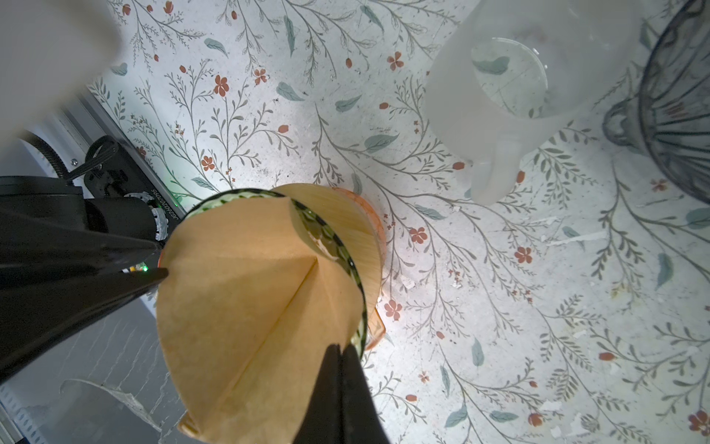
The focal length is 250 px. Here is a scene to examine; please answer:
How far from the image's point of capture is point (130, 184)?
0.294 metres

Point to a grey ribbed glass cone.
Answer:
(683,97)

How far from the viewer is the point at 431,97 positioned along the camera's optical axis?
20.6cm

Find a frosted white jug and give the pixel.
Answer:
[507,87]

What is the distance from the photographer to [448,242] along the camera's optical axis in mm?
227

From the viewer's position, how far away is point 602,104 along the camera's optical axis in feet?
0.622

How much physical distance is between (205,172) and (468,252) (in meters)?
0.282

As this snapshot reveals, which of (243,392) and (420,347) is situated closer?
(243,392)

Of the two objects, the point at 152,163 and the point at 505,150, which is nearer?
the point at 505,150

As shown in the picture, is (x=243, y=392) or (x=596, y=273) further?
(x=596, y=273)

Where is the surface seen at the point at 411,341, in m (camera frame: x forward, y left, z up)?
(0.245, -0.067, -0.115)

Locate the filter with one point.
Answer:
[250,293]

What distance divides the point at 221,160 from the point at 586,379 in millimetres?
395

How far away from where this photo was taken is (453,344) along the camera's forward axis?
23.6 centimetres

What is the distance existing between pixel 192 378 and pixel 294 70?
24.0 centimetres

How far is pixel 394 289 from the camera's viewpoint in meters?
0.243

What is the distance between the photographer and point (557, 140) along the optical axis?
0.199 meters

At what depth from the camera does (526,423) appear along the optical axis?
228mm

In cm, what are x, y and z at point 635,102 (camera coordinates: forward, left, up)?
(15.5, -18.3, 6.7)

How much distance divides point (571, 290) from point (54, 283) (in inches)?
12.14
